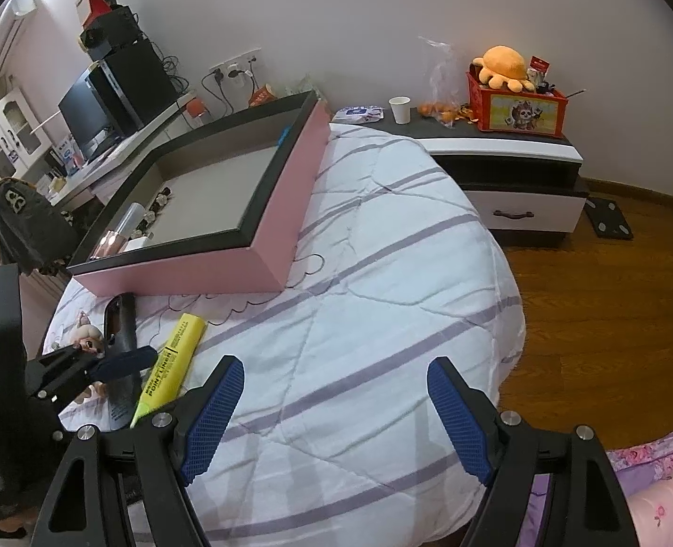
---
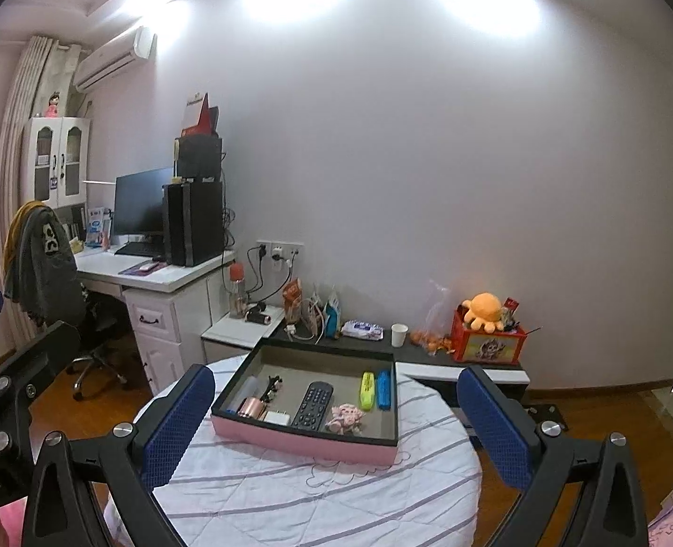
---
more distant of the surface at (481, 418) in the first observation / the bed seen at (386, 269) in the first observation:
bed seen at (386, 269) in the first observation
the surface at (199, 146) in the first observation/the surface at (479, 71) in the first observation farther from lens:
surface at (479, 71) in the first observation
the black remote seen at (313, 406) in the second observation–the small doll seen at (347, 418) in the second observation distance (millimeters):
88
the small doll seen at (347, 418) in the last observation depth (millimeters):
382
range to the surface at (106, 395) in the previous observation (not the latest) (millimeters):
179
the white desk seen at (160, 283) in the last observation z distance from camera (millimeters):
958
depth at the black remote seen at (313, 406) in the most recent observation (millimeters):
451
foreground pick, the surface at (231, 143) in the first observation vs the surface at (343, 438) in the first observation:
surface at (343, 438) in the first observation
